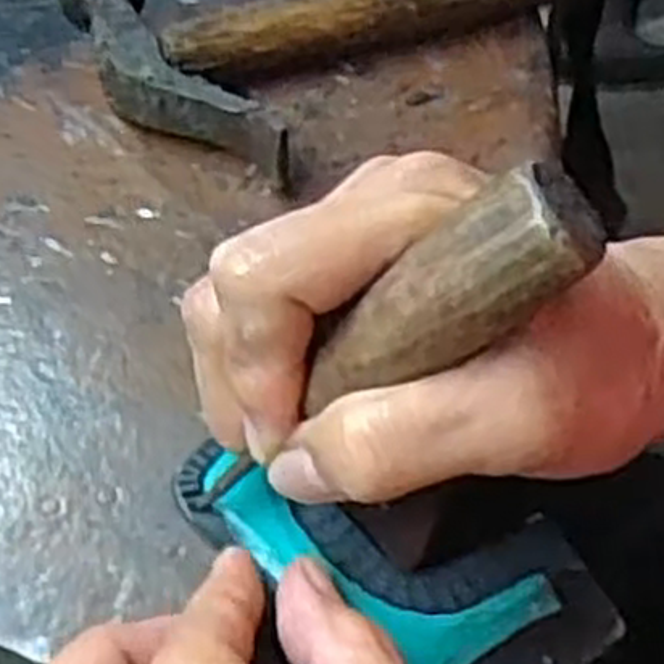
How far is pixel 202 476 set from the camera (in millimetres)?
296

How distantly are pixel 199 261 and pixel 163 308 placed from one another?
0.058 ft

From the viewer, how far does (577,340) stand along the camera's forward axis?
256mm

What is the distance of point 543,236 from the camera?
0.224m

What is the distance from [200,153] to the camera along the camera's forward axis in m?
0.369

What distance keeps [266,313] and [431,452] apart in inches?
1.64

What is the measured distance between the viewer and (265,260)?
24.2 centimetres

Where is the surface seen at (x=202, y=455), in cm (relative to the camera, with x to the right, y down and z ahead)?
(-3.2, 3.0, 29.9)

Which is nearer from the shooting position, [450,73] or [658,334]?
[658,334]

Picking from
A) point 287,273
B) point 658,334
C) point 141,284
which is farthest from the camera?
point 141,284

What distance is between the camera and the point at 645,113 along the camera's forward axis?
146.1cm

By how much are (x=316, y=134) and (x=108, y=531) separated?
14.7 centimetres

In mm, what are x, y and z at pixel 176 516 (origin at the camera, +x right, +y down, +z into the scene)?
(-37, 44, 291)

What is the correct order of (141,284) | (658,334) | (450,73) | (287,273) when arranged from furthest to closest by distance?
(450,73) > (141,284) > (658,334) > (287,273)

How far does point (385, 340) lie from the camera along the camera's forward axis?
0.799ft

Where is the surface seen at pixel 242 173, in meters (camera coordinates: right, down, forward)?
(-0.027, -0.047, 0.364)

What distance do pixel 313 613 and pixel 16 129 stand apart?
19.5cm

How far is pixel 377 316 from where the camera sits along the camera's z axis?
24.4cm

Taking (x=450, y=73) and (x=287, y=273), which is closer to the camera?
(x=287, y=273)

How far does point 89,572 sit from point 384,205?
0.358 feet

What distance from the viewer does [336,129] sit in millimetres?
379
